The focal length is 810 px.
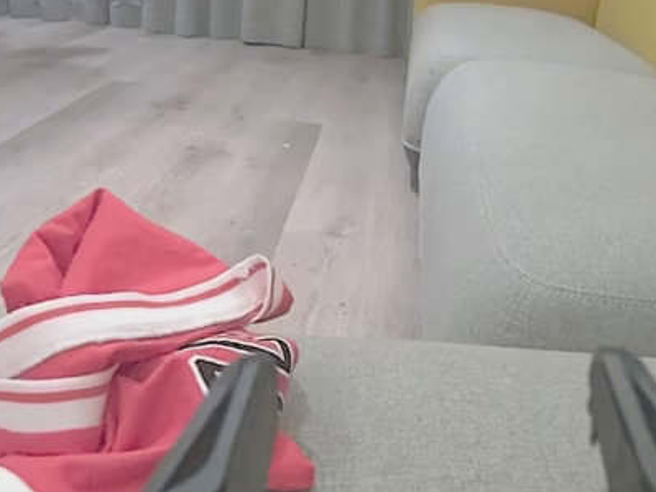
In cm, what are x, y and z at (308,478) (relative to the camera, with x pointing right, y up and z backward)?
(-0.8, -9.4, -32.3)

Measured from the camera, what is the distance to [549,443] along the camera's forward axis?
36.2 centimetres

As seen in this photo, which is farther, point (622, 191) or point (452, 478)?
point (622, 191)

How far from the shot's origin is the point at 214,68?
3.199 metres

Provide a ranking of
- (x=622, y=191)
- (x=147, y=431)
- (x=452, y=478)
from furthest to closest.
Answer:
(x=622, y=191) → (x=452, y=478) → (x=147, y=431)

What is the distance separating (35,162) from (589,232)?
1.532 m

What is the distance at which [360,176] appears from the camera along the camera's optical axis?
6.692 ft

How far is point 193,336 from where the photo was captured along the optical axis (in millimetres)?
324

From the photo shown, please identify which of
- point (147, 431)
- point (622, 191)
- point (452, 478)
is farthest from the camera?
point (622, 191)

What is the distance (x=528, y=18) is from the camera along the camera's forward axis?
2385 mm

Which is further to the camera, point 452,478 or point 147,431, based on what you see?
point 452,478

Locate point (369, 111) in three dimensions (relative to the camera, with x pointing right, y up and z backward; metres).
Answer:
(0.144, 0.446, -2.719)

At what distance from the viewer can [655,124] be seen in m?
1.097

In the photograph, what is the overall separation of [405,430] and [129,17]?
12.444 ft

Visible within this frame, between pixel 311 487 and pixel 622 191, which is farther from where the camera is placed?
pixel 622 191

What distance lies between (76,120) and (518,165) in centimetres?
166.9

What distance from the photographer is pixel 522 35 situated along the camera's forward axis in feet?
6.614

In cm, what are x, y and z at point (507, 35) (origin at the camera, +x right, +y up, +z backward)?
(44.6, 52.0, -199.2)

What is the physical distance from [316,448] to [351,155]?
1.882 metres

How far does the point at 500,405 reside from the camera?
39.6cm

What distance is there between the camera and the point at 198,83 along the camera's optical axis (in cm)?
288.7

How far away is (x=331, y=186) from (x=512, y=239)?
1226 mm

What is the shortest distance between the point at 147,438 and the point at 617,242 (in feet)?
1.716
